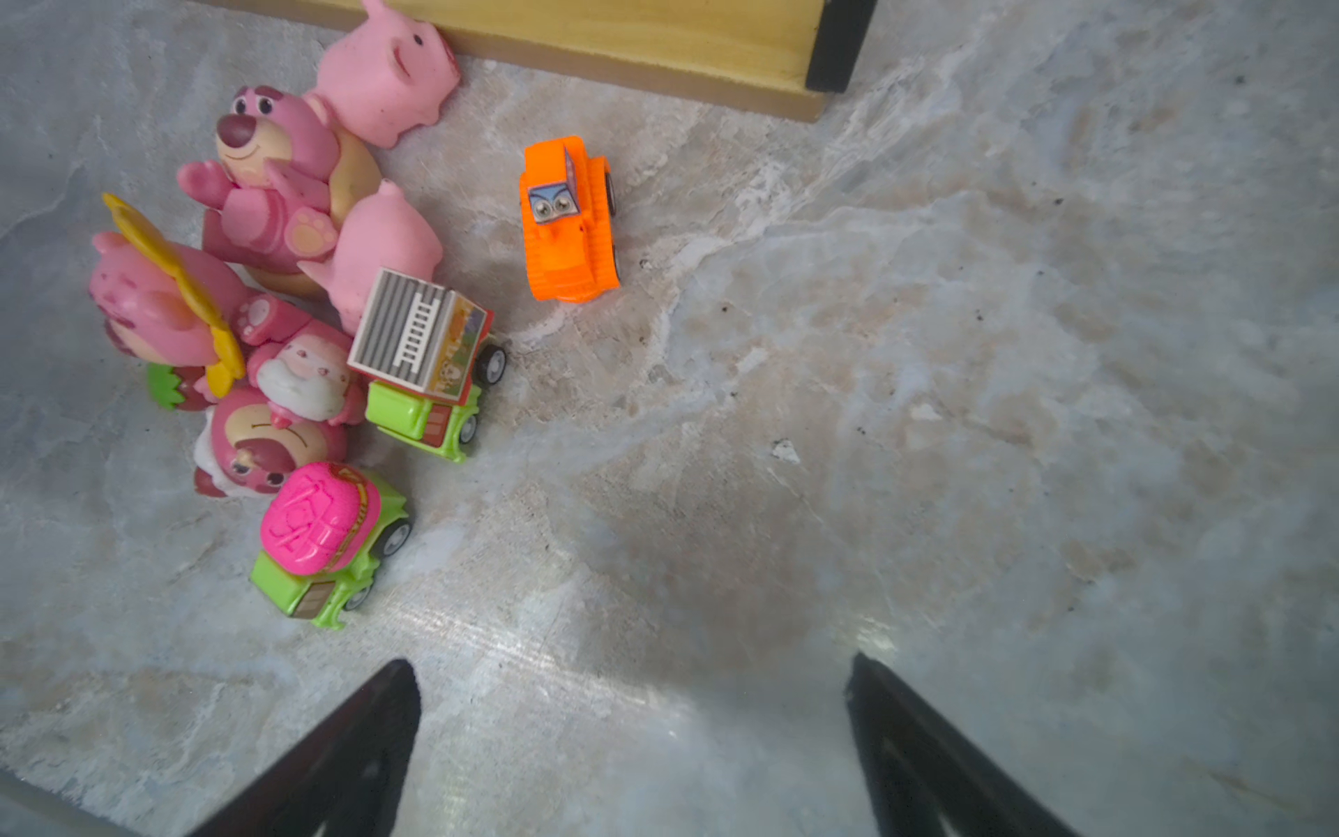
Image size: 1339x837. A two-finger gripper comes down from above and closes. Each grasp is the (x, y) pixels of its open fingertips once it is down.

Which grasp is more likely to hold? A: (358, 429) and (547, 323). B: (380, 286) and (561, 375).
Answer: B

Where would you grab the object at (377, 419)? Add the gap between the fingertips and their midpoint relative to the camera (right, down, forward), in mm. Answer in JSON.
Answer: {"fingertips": [[413, 489], [488, 267]], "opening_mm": 75, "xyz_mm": [-62, -13, 159]}

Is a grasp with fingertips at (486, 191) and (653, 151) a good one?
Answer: Yes

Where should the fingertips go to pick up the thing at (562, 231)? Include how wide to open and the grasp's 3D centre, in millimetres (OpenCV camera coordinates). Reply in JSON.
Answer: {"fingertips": [[503, 243], [648, 218]], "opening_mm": 50, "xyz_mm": [-21, -59, 157]}

